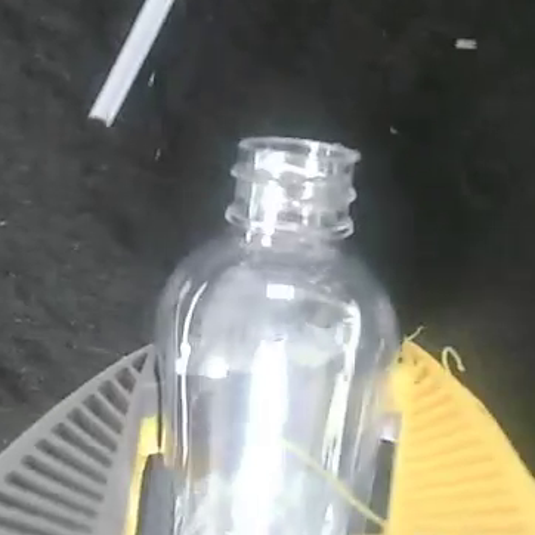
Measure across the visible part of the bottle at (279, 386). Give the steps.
Physical size ≈ 3.8 cm
Edge pixels: (163, 386), (383, 386)
Size in the image = 383 - 163 = 220 px
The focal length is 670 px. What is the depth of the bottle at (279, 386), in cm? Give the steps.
Distance from the camera = focal length · physical size / size in the image = 670 · 3.8 / 220 = 11.6 cm
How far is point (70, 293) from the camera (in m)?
0.15
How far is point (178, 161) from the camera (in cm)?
14.1
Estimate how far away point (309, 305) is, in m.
0.11
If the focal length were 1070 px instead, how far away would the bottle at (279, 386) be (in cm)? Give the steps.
Distance from the camera = focal length · physical size / size in the image = 1070 · 3.8 / 220 = 18.5 cm
